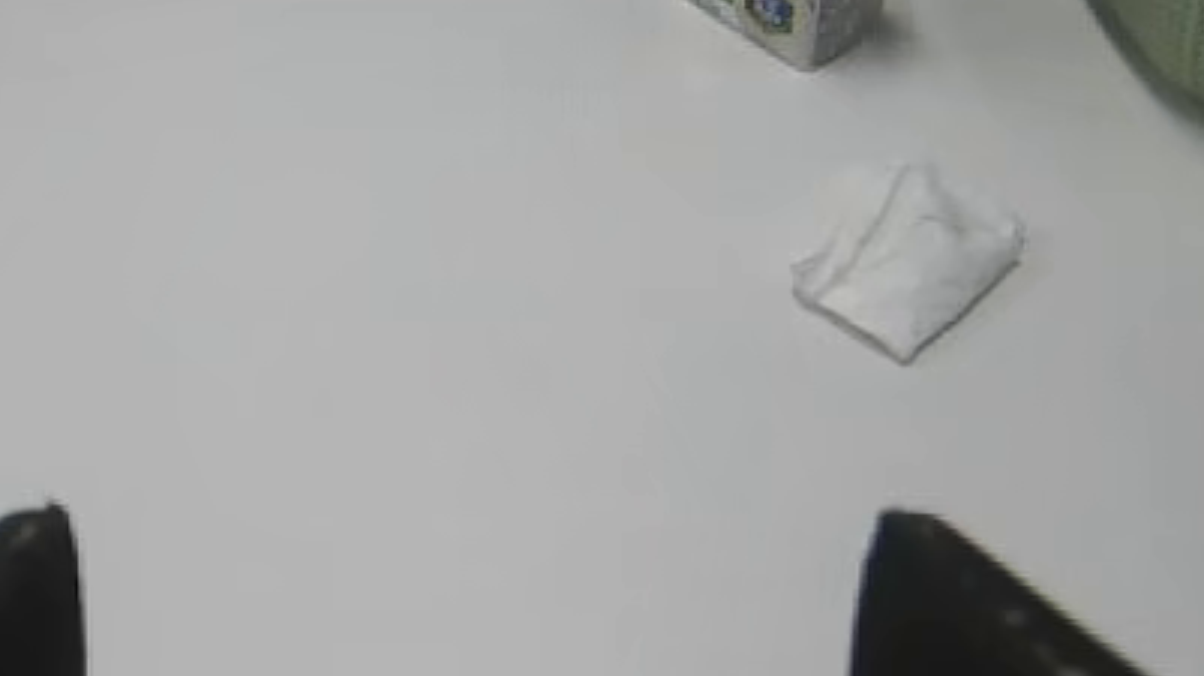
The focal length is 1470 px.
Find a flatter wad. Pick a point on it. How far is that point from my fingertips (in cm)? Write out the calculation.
Where the fingertips would meet: at (465, 630), depth ≈ 12.0 cm
Flatter wad: at (905, 253), depth ≈ 42.8 cm
Forward = object depth − fingertip depth = 42.8 − 12.0 = 30.8 cm
Right of the fingertips ≈ 13.3 cm
Down from the fingertips ≈ -2.6 cm
Distance = √(forward² + right² + down²) = √(30.8² + 13.3² + (-2.6)²) = 33.6 cm
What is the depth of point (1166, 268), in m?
0.44
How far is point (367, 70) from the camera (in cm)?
52.7
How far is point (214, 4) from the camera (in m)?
0.56
